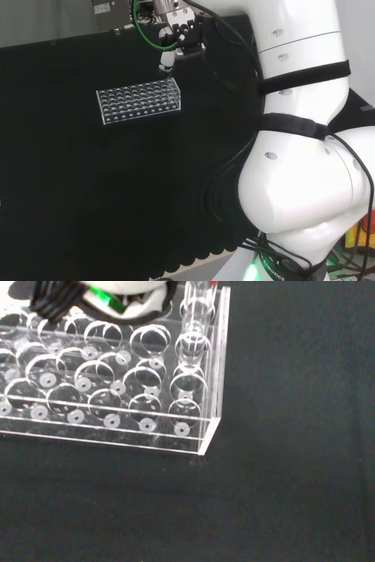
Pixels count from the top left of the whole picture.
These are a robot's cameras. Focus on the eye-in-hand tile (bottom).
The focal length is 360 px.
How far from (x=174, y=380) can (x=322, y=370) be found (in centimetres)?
11.3

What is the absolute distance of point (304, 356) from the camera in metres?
0.277

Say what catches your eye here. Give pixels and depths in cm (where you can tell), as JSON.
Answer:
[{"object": "tube", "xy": [197, 316]}, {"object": "rack", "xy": [117, 392], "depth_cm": 25.1}]

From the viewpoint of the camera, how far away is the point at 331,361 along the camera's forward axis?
27.7 centimetres

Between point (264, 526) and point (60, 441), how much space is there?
14.5 centimetres

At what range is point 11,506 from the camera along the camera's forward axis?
222 mm

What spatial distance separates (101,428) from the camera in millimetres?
242

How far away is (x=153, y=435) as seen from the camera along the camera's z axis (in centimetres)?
24.3

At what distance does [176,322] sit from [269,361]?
0.252 feet

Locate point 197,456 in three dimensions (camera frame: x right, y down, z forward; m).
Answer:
(0.006, 0.023, 0.243)

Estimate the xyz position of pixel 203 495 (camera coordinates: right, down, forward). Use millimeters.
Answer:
(9, 48, 234)

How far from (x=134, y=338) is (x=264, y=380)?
0.332ft

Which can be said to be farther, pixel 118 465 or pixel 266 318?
pixel 266 318

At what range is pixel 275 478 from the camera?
9.54 inches

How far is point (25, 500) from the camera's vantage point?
22.4 centimetres

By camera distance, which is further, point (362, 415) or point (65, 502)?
point (362, 415)

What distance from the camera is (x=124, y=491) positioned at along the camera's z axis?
231 mm
